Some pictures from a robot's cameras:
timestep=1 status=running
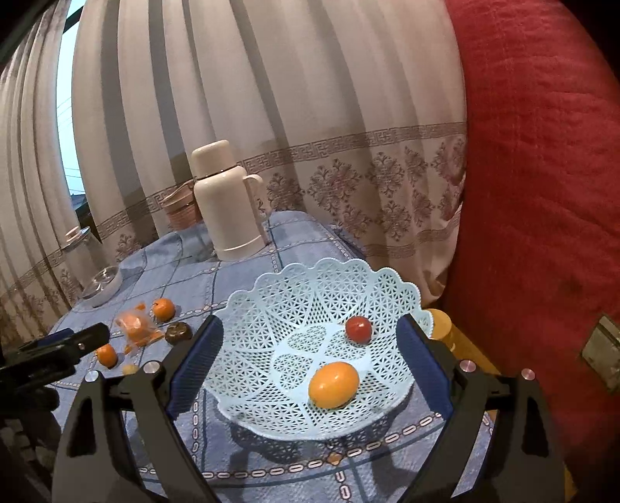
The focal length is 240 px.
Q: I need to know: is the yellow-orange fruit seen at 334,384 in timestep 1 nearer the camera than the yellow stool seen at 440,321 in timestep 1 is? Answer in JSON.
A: {"answer": true}
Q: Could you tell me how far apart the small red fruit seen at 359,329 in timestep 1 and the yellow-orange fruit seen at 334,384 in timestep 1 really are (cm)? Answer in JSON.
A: {"answer_cm": 7.4}
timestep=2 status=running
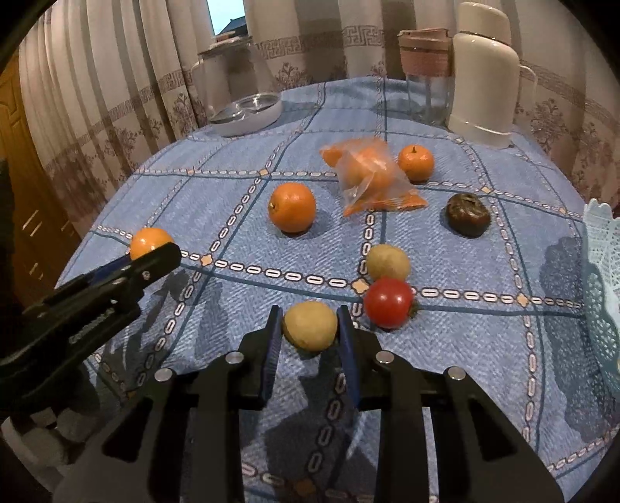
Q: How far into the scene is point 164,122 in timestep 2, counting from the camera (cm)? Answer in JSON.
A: {"answer_cm": 58.2}
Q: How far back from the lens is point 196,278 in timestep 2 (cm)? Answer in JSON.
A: {"answer_cm": 18.1}
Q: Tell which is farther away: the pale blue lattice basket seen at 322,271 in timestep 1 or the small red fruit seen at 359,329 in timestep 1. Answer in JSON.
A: {"answer": "pale blue lattice basket"}
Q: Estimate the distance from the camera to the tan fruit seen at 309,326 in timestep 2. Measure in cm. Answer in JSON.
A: {"answer_cm": 10.7}
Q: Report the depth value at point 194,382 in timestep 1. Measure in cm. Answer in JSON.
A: {"answer_cm": 7.5}
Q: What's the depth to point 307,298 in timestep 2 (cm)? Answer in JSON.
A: {"answer_cm": 15.6}
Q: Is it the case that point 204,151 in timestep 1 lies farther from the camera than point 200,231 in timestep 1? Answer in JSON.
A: {"answer": false}
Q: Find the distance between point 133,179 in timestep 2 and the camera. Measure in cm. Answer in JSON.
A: {"answer_cm": 31.9}
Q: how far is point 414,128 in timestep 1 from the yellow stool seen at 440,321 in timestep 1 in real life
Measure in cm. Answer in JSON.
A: {"answer_cm": 79.7}
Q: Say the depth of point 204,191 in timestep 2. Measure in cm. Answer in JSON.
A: {"answer_cm": 26.7}
